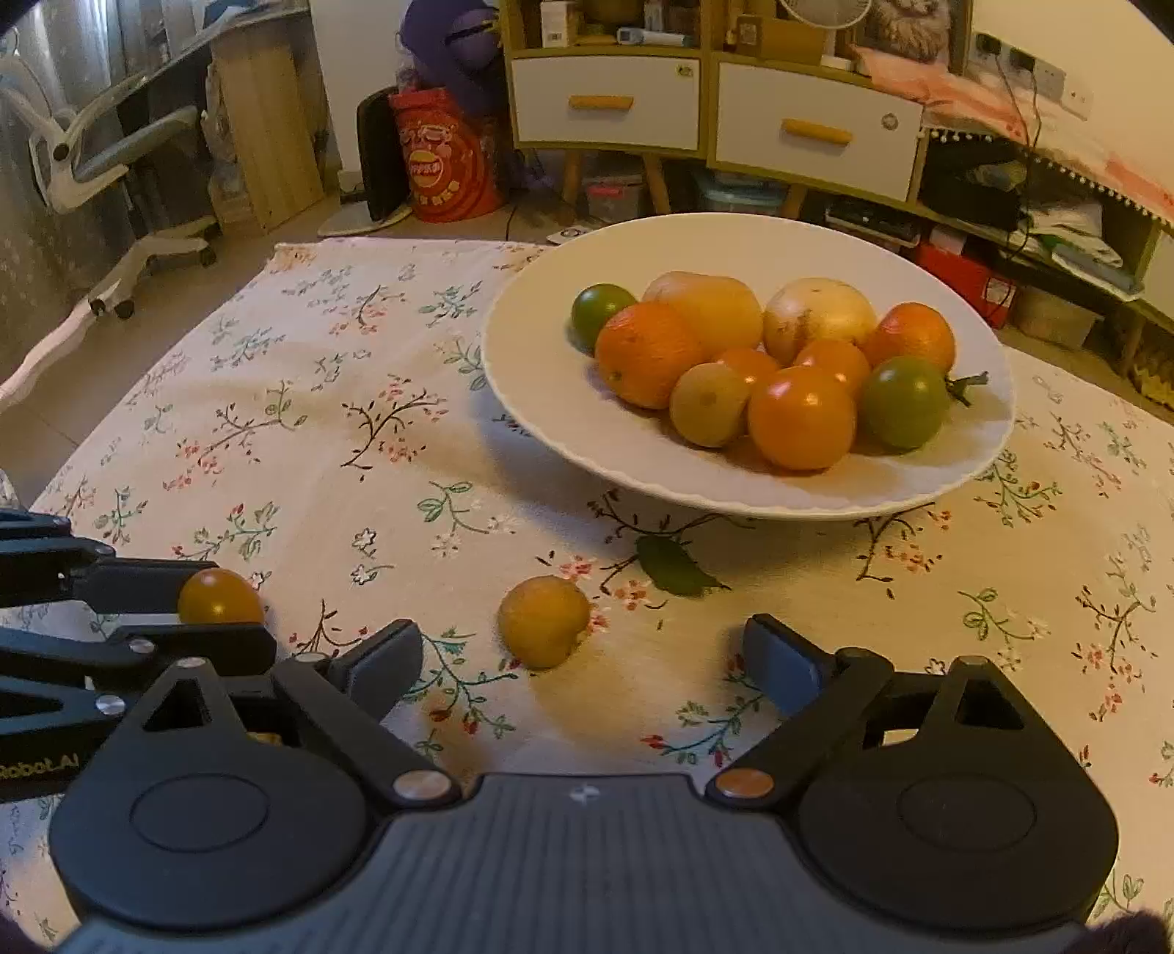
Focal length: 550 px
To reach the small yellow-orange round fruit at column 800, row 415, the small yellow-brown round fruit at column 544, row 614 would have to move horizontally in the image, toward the right.
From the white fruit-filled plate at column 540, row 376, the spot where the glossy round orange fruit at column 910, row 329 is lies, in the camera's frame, 127 mm right, 15 mm up and 32 mm back.
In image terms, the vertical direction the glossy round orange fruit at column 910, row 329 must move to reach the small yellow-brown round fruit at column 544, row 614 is down.
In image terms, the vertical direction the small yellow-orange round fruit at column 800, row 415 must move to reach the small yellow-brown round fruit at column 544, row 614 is down.
